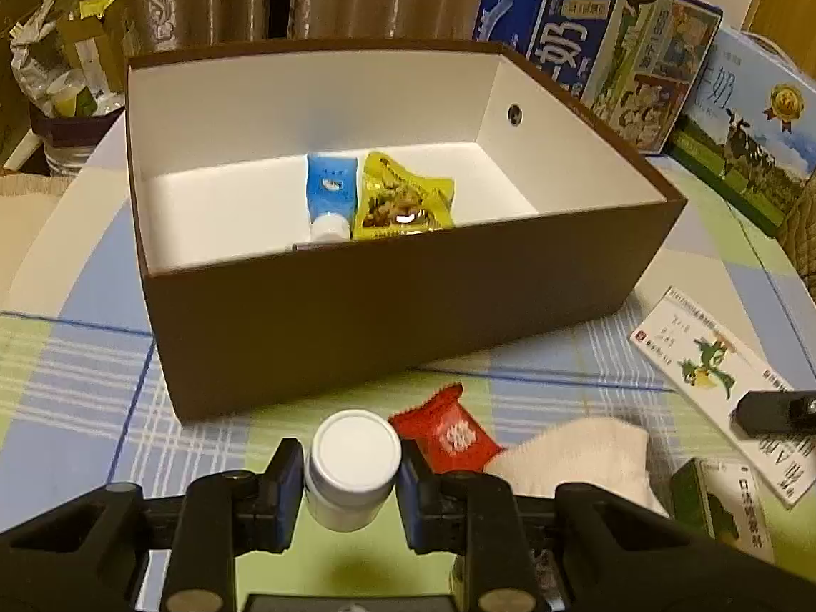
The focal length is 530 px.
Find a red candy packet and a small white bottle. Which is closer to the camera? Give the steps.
Red candy packet: at (450, 437), depth ≈ 28.4 cm
Small white bottle: at (355, 453), depth ≈ 13.5 cm
Compare the depths: 13.5 < 28.4
Closer: small white bottle
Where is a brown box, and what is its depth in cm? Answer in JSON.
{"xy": [533, 227], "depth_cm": 26.4}
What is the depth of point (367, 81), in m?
0.433
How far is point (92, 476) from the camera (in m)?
0.260
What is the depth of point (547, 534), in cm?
9.1
